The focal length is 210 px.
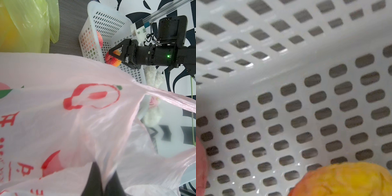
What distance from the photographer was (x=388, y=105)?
0.352ft

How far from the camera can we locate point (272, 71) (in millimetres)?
133

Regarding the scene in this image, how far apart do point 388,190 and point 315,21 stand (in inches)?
2.85

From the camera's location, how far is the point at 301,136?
134 mm

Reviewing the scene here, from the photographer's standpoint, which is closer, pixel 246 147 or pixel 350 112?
pixel 350 112

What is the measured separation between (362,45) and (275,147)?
3.12 inches

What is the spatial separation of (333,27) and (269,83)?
52 millimetres

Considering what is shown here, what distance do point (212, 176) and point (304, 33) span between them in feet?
0.362

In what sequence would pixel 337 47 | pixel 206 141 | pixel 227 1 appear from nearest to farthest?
1. pixel 227 1
2. pixel 337 47
3. pixel 206 141

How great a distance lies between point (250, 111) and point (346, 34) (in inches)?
2.90

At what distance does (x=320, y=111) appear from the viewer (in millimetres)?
126

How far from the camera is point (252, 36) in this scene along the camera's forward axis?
0.324 feet

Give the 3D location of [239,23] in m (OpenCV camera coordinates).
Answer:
(-0.019, -0.026, 0.089)

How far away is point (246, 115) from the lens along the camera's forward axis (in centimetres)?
14.5

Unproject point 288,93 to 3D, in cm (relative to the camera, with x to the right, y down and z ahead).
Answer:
(-0.2, -0.2, 13.2)

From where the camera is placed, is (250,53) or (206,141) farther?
(206,141)

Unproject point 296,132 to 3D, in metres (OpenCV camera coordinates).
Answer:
(0.003, 0.020, 0.133)

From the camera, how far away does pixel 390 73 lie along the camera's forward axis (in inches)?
4.17

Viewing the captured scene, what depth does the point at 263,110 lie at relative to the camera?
0.459 feet

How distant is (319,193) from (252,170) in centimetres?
7.9

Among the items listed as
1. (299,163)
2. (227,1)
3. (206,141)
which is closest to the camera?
(227,1)

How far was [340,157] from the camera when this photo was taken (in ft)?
0.407

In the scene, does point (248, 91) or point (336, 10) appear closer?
point (336, 10)
